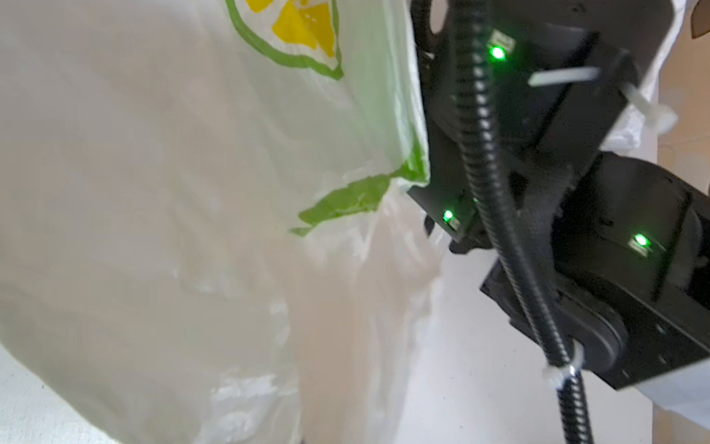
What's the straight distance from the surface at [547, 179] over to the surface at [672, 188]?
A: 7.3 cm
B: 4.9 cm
A

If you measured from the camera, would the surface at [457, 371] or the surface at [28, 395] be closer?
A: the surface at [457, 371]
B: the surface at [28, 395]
B

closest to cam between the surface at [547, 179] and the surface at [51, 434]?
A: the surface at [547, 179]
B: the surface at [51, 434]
A

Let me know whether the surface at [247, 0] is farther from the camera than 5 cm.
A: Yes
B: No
A

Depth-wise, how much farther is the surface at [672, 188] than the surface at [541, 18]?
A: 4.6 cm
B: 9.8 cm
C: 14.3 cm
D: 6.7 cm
D

